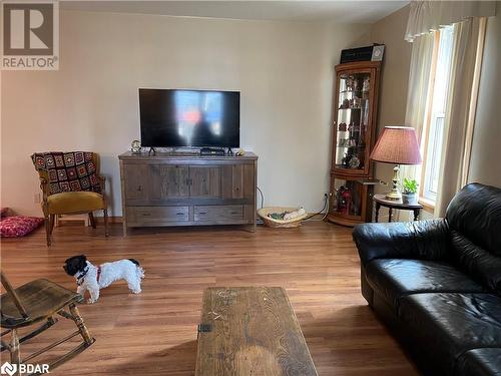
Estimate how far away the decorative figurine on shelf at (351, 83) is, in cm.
448.4
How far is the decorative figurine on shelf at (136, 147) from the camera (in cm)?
431.2
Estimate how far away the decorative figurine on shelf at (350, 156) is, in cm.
459.4
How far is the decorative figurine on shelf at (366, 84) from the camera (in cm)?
433.6
